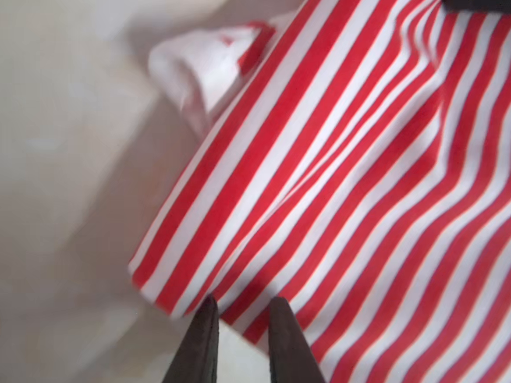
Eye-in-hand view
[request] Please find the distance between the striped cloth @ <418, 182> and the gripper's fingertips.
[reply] 8cm
